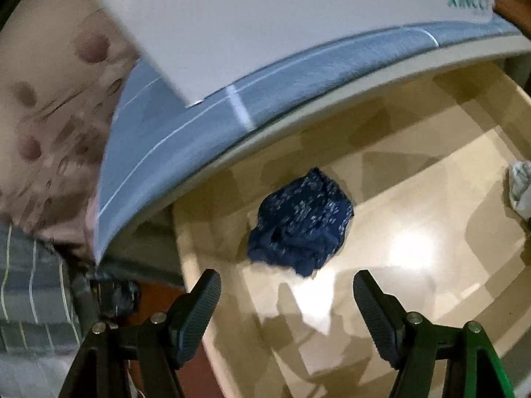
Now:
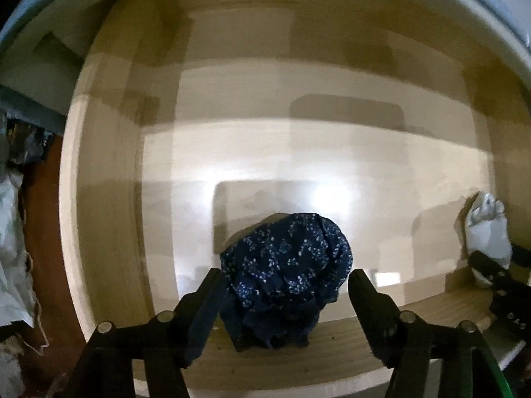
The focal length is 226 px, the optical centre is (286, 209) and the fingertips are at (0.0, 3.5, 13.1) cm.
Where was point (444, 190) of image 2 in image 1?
[477, 191]
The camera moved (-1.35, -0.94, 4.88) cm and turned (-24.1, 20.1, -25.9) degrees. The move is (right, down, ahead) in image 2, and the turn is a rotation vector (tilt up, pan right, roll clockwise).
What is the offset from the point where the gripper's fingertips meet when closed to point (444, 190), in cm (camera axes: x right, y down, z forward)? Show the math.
Same point in image 1: (477, 191)
Lens distortion: too large to triangulate
Estimated depth ~ 18.0 cm
Right of the camera ~ 15.5 cm
Down from the camera ~ -1.9 cm
From the fingertips = (right, down, depth) - fingertips = (15.5, -1.9, 18.0) - (0.0, 3.5, 13.1) = (15.5, -5.4, 4.9) cm
Is that point where the fingertips would close? no
